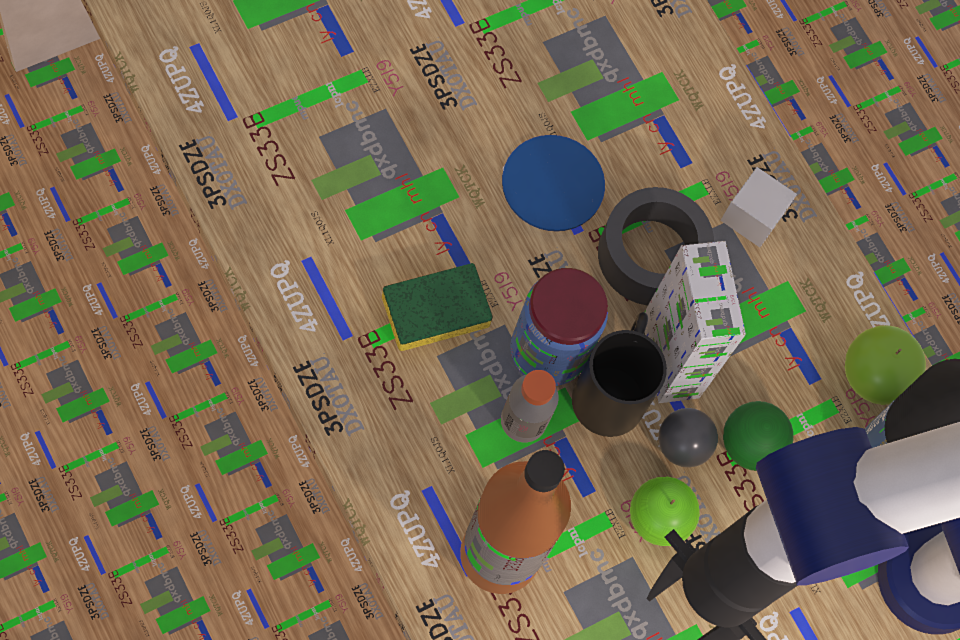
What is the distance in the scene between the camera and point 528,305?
1.710 metres

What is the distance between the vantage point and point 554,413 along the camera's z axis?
179.8 centimetres

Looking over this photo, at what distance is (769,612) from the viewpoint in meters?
1.754

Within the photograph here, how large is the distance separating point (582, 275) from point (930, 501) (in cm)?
53.3

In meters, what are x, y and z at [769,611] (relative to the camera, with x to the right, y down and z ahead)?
(0.273, 0.274, 1.754)

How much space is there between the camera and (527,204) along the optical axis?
1866 millimetres

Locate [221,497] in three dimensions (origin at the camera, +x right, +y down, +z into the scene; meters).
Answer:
(-0.369, 0.253, 2.659)

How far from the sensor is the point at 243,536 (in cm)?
264.3

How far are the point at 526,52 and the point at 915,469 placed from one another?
0.817 meters

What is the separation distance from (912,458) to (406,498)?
62.3cm

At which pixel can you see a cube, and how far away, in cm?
(758, 207), 184.3 cm

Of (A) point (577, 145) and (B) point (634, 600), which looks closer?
(B) point (634, 600)

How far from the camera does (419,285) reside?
5.906 ft

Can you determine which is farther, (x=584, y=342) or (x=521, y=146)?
(x=521, y=146)

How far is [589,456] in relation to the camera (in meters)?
1.787

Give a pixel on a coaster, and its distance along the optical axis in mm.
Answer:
(553, 183), 1877 mm

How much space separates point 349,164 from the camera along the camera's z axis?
186.4 cm

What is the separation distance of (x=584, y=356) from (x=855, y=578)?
33.7 centimetres
